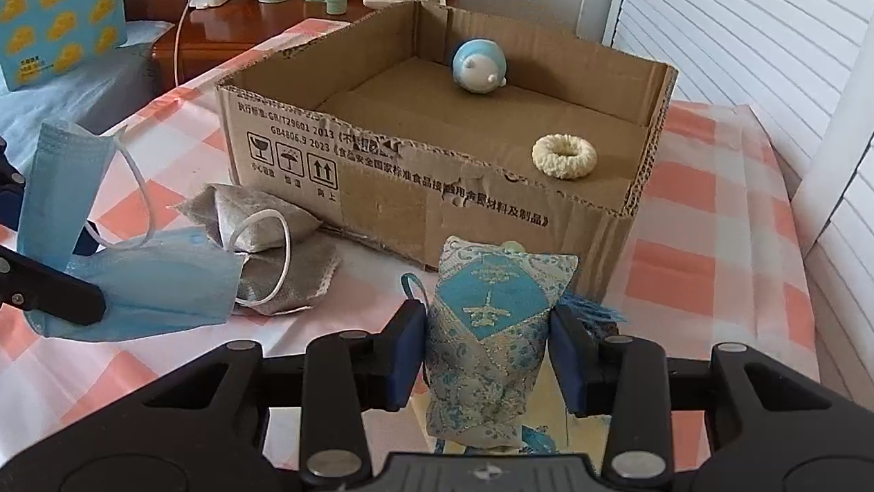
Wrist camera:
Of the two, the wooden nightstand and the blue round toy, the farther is the wooden nightstand.
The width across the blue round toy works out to 5 cm.
